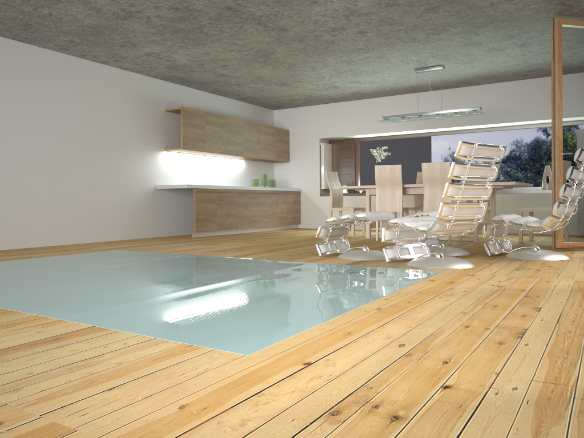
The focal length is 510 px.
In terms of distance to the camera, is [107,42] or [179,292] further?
[107,42]

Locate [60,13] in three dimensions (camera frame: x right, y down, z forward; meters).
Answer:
(-2.34, -1.92, 5.12)

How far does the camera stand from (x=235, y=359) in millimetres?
1705

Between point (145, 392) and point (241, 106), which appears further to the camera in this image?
point (241, 106)

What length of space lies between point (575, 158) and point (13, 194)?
5891mm

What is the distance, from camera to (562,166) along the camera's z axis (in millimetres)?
5236

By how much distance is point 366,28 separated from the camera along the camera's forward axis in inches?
220

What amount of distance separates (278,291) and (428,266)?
154cm

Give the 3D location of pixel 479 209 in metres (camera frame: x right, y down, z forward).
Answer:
(1.50, 0.05, 4.05)

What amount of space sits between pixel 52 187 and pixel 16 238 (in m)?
0.76

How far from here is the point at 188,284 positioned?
3251 millimetres

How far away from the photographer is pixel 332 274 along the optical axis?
3697 mm

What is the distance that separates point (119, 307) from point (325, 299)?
1.07m

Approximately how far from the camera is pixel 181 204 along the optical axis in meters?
8.26

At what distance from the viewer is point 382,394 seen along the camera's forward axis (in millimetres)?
1384

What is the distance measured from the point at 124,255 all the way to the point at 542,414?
176 inches

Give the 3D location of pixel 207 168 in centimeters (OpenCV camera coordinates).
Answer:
(-147, -61, 879)

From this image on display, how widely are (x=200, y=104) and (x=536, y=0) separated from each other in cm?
546

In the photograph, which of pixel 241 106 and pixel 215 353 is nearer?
pixel 215 353

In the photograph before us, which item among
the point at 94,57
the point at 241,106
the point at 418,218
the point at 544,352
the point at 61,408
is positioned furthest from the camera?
the point at 241,106

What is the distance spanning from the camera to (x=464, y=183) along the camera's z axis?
387 cm

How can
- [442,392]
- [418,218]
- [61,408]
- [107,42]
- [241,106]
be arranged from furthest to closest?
[241,106] → [107,42] → [418,218] → [442,392] → [61,408]

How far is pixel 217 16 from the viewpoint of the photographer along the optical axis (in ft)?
17.1
